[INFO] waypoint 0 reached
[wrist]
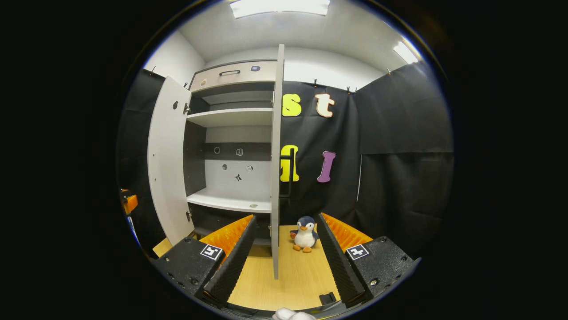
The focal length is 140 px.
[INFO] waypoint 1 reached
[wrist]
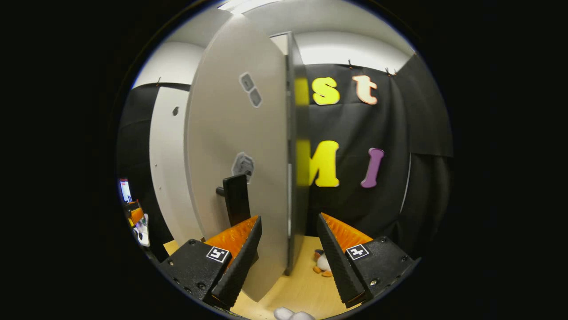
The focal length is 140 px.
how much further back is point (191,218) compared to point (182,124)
I'd say 7.9 cm.
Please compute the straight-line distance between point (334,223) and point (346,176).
approx 70.2 cm
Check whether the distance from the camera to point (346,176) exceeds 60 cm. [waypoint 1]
Yes.
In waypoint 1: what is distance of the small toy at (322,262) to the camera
It's about 44.3 cm away.
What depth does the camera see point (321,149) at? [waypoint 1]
Around 74.8 cm.
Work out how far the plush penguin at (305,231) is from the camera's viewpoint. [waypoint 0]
The camera is 64.0 cm from the plush penguin at (305,231).
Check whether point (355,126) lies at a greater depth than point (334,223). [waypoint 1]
Yes.
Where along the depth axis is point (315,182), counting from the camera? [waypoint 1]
80.8 cm from the camera.
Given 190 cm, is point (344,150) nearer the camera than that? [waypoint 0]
Yes.
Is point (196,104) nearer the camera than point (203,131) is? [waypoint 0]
Yes.
